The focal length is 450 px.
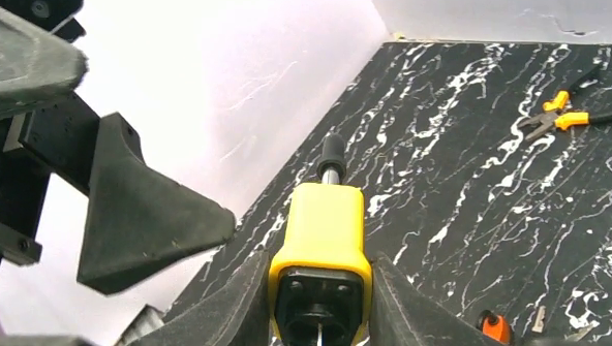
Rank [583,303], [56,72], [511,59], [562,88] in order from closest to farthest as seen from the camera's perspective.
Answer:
1. [56,72]
2. [583,303]
3. [562,88]
4. [511,59]

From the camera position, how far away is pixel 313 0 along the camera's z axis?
864 mm

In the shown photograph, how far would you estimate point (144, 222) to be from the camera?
0.662 feet

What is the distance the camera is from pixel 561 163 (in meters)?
0.532

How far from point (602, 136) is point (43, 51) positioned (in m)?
0.586

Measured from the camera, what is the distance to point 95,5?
67.0cm

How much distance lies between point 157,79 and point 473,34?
54.0 centimetres

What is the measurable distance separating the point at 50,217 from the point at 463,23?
75.2 centimetres

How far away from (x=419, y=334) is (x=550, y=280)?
0.449 metres

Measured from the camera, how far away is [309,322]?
119 mm

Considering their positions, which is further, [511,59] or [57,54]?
[511,59]

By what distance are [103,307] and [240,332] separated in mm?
796

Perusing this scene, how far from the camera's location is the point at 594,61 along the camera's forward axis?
23.76 inches

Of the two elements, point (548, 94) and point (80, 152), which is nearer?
point (80, 152)

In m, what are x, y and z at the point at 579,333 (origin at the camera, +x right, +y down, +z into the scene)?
(0.260, 0.152, 0.402)

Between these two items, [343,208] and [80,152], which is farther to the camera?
[80,152]

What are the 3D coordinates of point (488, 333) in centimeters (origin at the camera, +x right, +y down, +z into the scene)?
(17.5, 15.4, 41.1)

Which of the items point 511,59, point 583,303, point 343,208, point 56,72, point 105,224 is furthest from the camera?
point 511,59

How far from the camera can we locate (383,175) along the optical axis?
2.289 ft

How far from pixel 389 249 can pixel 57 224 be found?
0.511 metres

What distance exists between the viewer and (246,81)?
0.827 metres

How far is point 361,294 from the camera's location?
119 millimetres

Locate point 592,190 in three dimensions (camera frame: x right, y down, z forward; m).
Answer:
(0.323, 0.020, 0.487)
